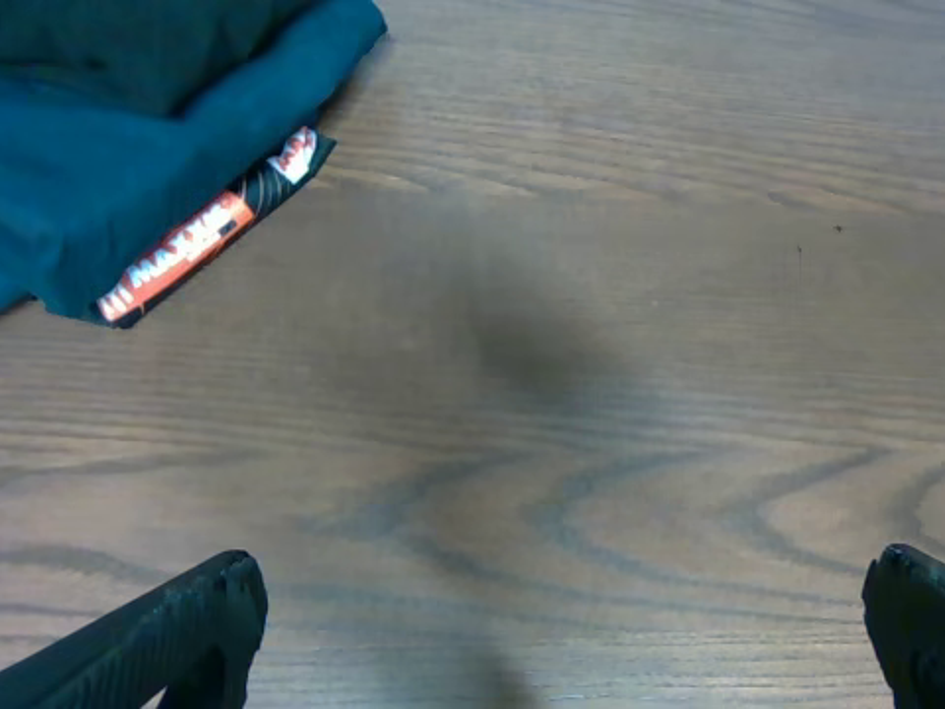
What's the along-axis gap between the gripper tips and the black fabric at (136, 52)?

Around 267 millimetres to go.

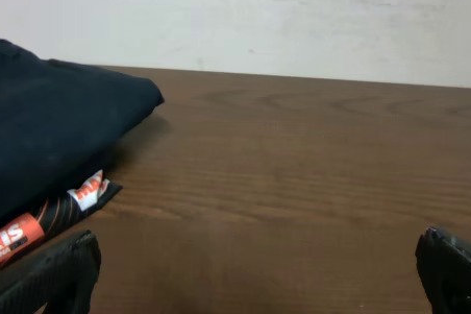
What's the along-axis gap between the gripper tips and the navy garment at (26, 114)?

Around 187 millimetres to go.

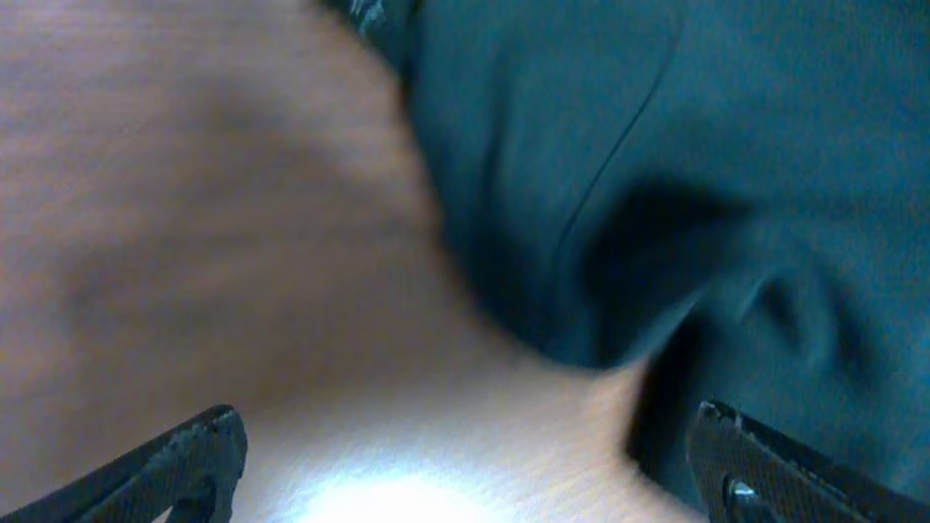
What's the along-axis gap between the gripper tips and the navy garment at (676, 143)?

Around 133 millimetres to go.

